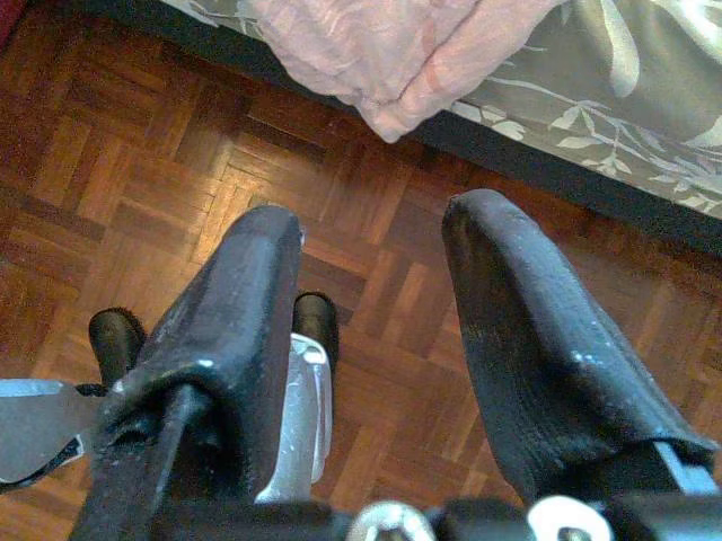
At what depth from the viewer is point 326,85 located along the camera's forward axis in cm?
38.0

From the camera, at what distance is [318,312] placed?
658 millimetres

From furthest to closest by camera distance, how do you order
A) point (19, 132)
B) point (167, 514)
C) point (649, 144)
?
point (19, 132) > point (649, 144) > point (167, 514)

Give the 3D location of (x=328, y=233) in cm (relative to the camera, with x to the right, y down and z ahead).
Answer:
(-4.2, -5.0, 67.4)

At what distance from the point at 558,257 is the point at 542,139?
43.4 cm

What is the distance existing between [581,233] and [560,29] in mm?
461

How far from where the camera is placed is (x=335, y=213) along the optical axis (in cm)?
67.2

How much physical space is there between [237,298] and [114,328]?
674 millimetres

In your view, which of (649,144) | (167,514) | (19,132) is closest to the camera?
(167,514)

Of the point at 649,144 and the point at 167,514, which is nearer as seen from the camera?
the point at 167,514

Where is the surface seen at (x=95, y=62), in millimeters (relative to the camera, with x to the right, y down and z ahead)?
(-378, -297, 648)

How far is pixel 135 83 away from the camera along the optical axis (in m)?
0.650

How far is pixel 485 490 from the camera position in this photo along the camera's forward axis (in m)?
0.705

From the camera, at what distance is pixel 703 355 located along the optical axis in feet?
2.332

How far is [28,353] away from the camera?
0.659 meters

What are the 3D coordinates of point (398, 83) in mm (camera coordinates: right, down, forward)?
(33, -141, 344)

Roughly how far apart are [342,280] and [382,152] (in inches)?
7.91

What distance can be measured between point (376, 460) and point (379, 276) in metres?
0.286

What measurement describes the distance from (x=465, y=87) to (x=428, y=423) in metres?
0.529

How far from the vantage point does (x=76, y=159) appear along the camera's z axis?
65.2cm

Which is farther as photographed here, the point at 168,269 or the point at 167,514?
the point at 168,269

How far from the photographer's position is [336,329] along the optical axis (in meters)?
0.678
